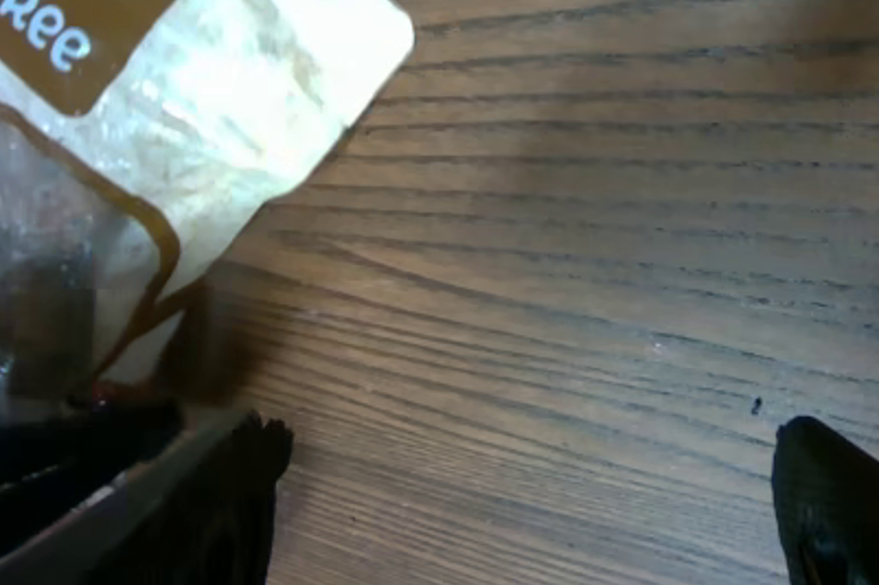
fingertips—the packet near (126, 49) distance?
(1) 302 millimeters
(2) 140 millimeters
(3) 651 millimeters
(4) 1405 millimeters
2
